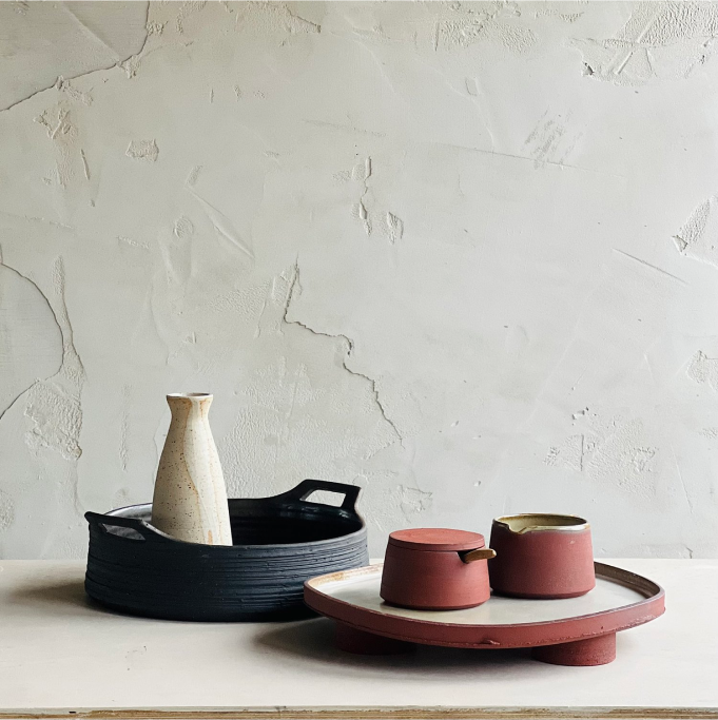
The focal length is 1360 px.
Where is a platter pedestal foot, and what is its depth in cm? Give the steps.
Location: (579, 652)
Opposite edges: (532, 656), (615, 647)
Apparent span = √((615 - 532)² + (656 - 647)²) = 83 px
Real span ≈ 7.3 cm
Distance from the camera = focal length × real span / apparent span = 1360 × 7.3 / 83 = 119.6 cm
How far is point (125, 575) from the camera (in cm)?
132.1
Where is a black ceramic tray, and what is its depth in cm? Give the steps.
Location: (226, 570)
Opposite edges: (86, 579), (365, 537)
Apparent span = √((365 - 86)² + (579 - 537)²) = 282 px
Real span ≈ 27.1 cm
Distance from the camera = focal length × real span / apparent span = 1360 × 27.1 / 282 = 130.7 cm
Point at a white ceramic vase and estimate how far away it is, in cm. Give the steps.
Location: (191, 477)
Opposite edges: (186, 394), (195, 542)
Apparent span = √((195 - 186)² + (542 - 394)²) = 148 px
Real span ≈ 14.9 cm
Distance from the camera = focal length × real span / apparent span = 1360 × 14.9 / 148 = 136.9 cm
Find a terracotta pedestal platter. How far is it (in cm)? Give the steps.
Location: (491, 617)
Opposite edges: (305, 601), (656, 617)
Apparent span = √((656 - 305)² + (617 - 601)²) = 351 px
Real span ≈ 30.9 cm
Distance from the camera = focal length × real span / apparent span = 1360 × 30.9 / 351 = 119.7 cm
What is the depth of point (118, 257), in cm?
195.4
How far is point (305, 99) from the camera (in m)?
1.974
